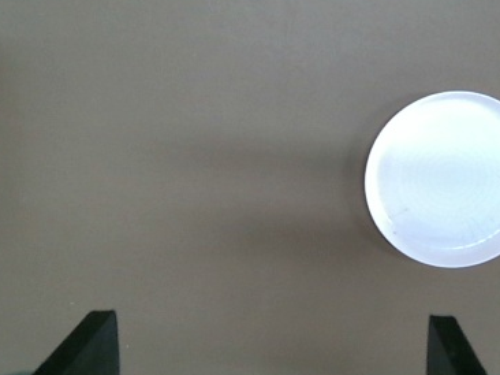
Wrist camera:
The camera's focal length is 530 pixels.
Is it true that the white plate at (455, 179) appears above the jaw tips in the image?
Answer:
Yes.
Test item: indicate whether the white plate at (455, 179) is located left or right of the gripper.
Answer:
Right.
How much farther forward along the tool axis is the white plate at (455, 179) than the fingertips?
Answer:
~39.1 cm.
